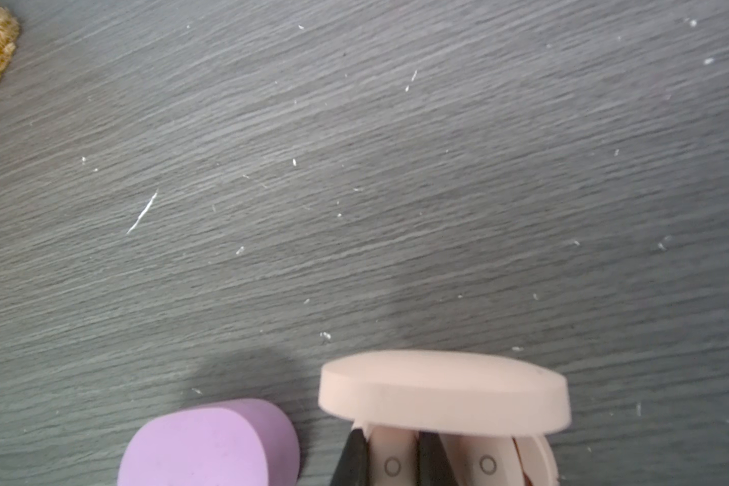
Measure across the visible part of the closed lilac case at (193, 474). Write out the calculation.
Actual size ~ 6.1 cm
Edge pixels: (118, 474), (298, 474)
Apparent size = 298 - 118 = 180 px
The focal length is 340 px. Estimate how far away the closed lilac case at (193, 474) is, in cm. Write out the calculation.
Distance from the camera = focal length * actual size / apparent size = 340 * 6.1 / 180 = 11.5 cm
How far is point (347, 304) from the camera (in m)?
0.131
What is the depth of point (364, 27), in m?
0.151
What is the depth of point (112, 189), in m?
0.175
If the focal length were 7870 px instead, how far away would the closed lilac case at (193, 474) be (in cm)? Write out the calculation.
Distance from the camera = focal length * actual size / apparent size = 7870 * 6.1 / 180 = 266.7 cm
